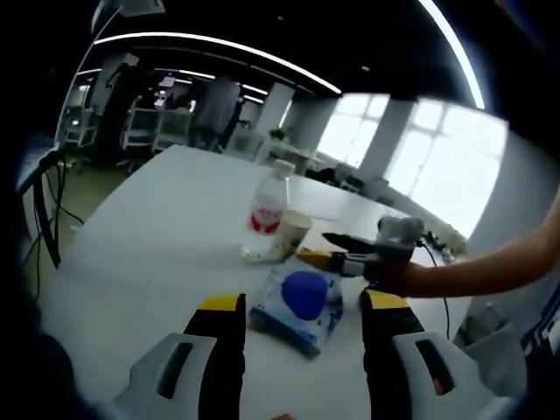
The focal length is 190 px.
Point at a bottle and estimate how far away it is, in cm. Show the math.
Pixel: (271, 200)
Endpoints: (251, 205), (281, 215)
Size in the image = sqrt((281 - 251)^2 + (215 - 205)^2) = 32 px
True size ≈ 4.9 cm
Distance = focal length * true size / size in the image = 190 * 4.9 / 32 = 29.1 cm
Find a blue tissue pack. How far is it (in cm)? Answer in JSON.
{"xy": [298, 308], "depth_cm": 24.6}
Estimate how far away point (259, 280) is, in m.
0.281
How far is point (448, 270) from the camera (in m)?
0.231
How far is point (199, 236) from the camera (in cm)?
30.8
